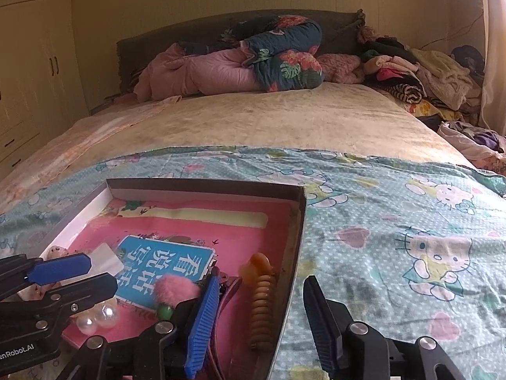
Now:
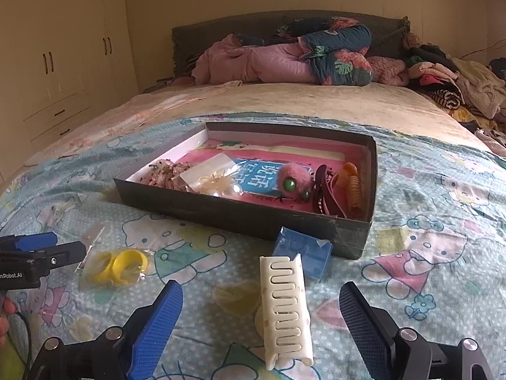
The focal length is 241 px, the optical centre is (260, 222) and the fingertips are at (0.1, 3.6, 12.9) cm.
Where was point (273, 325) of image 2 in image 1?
out of view
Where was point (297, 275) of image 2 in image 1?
out of view
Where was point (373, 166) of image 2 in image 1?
[297, 247]
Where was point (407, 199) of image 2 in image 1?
[348, 297]
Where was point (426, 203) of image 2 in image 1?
[377, 302]
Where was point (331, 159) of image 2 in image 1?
[248, 227]
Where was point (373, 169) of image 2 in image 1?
[295, 255]
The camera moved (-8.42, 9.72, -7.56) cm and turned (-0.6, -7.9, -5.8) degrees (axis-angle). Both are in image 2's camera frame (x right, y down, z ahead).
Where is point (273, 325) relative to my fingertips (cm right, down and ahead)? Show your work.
In image 1: out of view, so can't triangulate
Depth by eye ~ 12.9 cm
Right of the camera ~ 0.8 cm
Down from the camera ~ 5.9 cm
Offset = (right, down, depth) - fingertips = (0.8, 5.9, 12.9) - (0.1, 3.6, 12.9) = (0.7, 2.3, 0.0) cm
Between the fingers? no
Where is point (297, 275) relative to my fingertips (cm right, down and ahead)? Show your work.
In image 1: out of view, so can't triangulate
Depth by eye ~ 14.9 cm
Right of the camera = (x - centre x) * depth / focal length = (297 - 260) * 14.9 / 241 = 2.3 cm
Down from the camera = (y - centre y) * depth / focal length = (275 - 222) * 14.9 / 241 = 3.3 cm
Offset = (right, down, depth) - fingertips = (2.3, 3.3, 14.9) - (0.1, 3.6, 12.9) = (2.2, -0.3, 2.0) cm
Between the fingers? no
